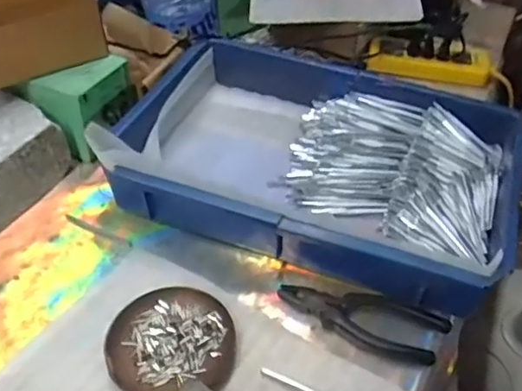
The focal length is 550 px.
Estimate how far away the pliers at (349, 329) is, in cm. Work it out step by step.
Edges: (283, 300), (433, 352)
Actual span across the line of sight ≈ 15.5 cm
Apparent span = √((433 - 283)² + (352 - 300)²) = 159 px
Depth = focal length × actual span / apparent span = 550 × 15.5 / 159 = 53.6 cm
